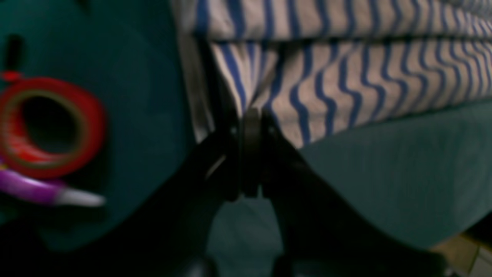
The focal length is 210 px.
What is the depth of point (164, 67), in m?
0.119
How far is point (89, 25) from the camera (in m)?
0.105
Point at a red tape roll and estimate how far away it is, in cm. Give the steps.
Location: (41, 164)
Opposite edges: (52, 79), (52, 177)
Apparent size = 177 - 79 = 98 px
Actual size ~ 4.8 cm
Distance from the camera = focal length * actual size / apparent size = 210 * 4.8 / 98 = 10.3 cm
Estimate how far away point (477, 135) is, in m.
0.215
